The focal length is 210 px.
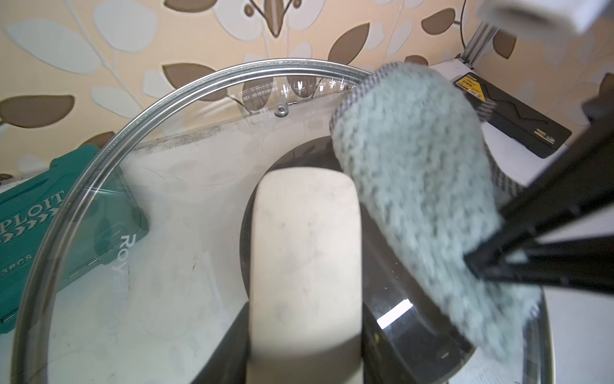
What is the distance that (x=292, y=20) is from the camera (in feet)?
1.321

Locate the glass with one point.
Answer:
[167,199]

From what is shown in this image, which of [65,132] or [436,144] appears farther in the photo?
[65,132]

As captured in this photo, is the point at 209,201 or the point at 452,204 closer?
the point at 452,204

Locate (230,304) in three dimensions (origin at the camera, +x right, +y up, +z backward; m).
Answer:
(-0.110, -0.153, -0.308)

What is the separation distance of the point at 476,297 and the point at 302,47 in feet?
1.592

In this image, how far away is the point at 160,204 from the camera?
0.380m

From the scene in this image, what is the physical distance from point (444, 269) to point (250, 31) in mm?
451

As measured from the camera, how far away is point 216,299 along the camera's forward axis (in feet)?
1.019

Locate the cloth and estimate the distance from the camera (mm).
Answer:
(415, 182), 122 mm

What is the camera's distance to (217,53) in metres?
0.394

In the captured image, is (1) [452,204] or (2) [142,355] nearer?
(1) [452,204]

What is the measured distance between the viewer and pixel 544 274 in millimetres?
98

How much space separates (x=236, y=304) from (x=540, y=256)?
1.056ft

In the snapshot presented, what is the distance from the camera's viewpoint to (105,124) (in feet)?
1.348

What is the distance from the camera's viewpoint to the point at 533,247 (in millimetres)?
103

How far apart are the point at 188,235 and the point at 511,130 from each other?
0.688m

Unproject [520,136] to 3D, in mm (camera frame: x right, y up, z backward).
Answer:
(467, 112, -463)

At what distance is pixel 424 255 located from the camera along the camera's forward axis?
0.117 meters
